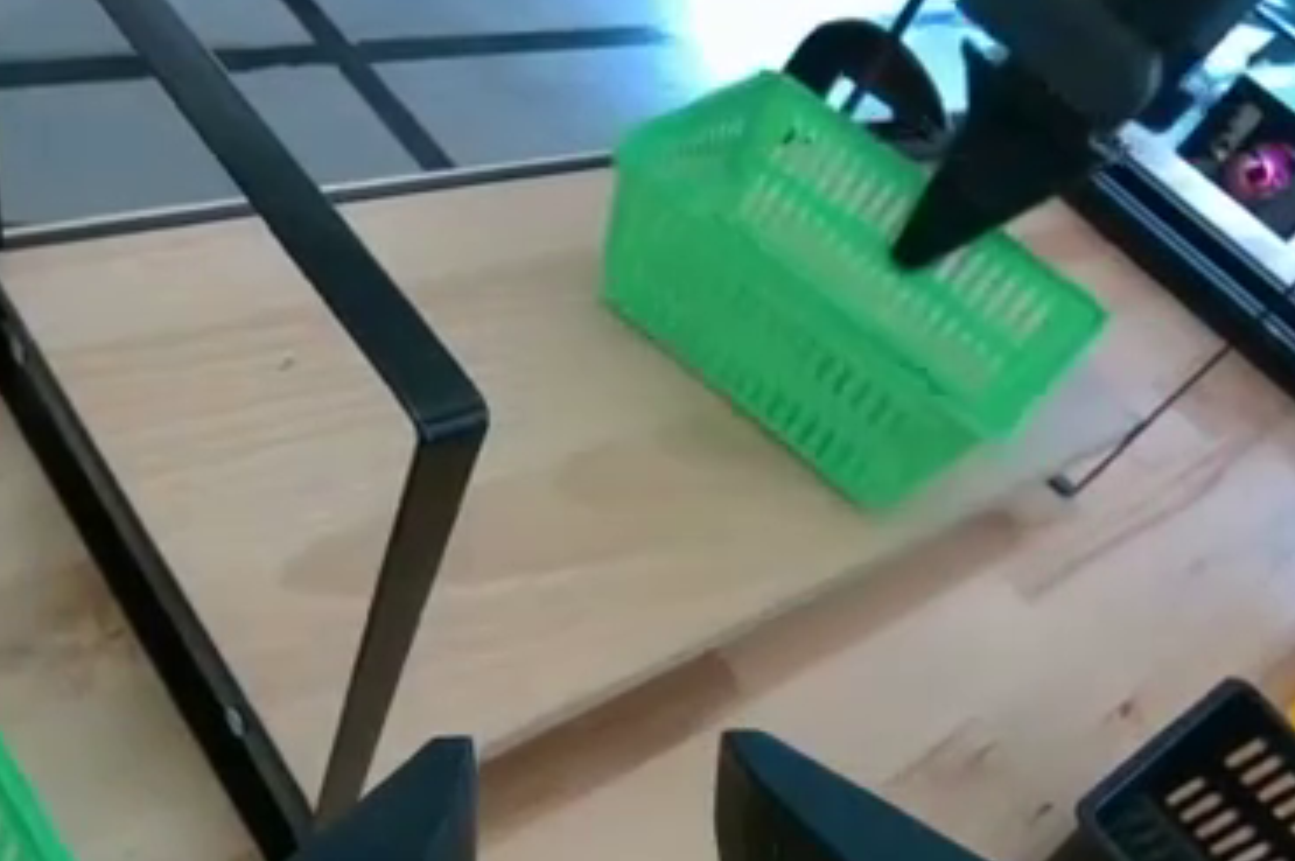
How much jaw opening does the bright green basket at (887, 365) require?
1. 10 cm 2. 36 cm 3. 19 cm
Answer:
1. 10 cm
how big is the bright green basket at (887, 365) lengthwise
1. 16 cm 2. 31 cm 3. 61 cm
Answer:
1. 16 cm
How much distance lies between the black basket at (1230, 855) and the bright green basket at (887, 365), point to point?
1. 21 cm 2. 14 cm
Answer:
1. 21 cm
